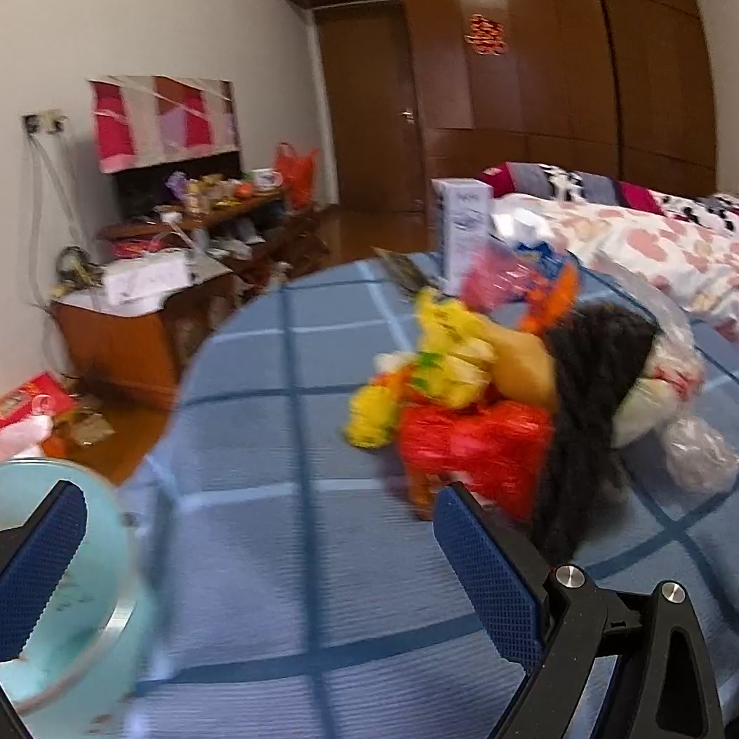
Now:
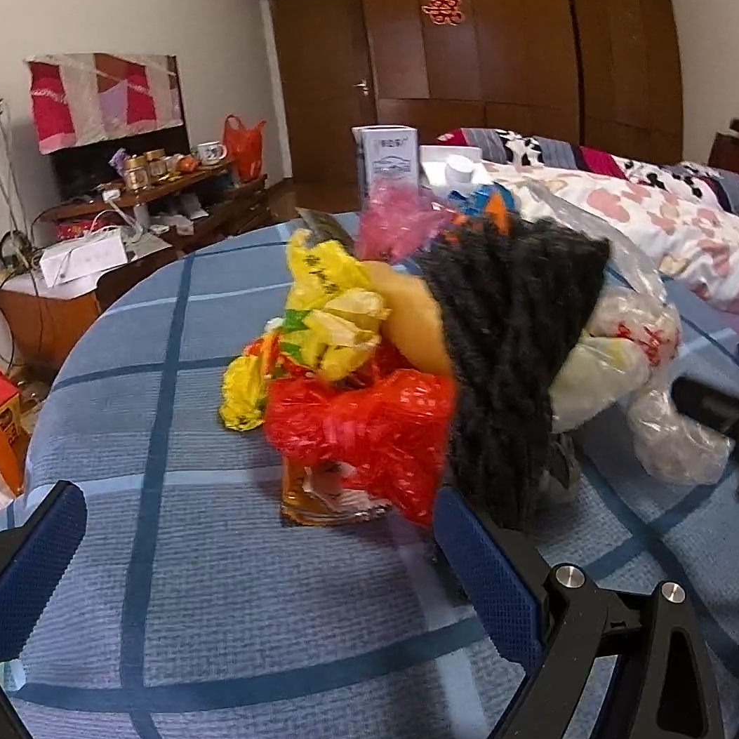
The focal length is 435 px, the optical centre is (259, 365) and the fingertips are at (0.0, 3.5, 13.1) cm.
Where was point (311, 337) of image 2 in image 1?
[437, 374]
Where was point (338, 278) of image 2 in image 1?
[461, 329]
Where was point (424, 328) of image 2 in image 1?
[524, 371]
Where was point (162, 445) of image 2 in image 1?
[300, 458]
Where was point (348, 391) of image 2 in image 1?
[468, 417]
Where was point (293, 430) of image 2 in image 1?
[424, 446]
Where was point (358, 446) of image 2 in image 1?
[477, 458]
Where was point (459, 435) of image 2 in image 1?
[557, 450]
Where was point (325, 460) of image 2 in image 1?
[449, 469]
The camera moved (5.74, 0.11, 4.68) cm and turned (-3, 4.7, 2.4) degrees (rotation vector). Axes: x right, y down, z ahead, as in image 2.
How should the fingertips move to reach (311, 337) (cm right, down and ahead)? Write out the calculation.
Match in image 1: (437, 374)
Lens distortion: too large to triangulate
Depth by eye ≈ 18.3 cm
Right of the camera = (x - centre x) · depth / focal length = (311 - 259) · 18.3 / 435 = 2.2 cm
Down from the camera = (y - centre y) · depth / focal length = (337 - 365) · 18.3 / 435 = -1.2 cm
From the fingertips = (right, down, depth) - fingertips = (2.2, -1.2, 18.3) - (0.0, 3.5, 13.1) = (2.2, -4.7, 5.2) cm
Between the fingers? no
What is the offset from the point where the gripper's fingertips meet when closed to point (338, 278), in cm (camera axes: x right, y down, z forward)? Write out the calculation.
Match in image 1: (461, 329)
Lens distortion: too large to triangulate
Depth by eye ≈ 17.9 cm
Right of the camera = (x - centre x) · depth / focal length = (338 - 259) · 17.9 / 435 = 3.3 cm
Down from the camera = (y - centre y) · depth / focal length = (278 - 365) · 17.9 / 435 = -3.6 cm
From the fingertips = (right, down, depth) - fingertips = (3.3, -3.6, 17.9) - (0.0, 3.5, 13.1) = (3.3, -7.1, 4.8) cm
Between the fingers? no
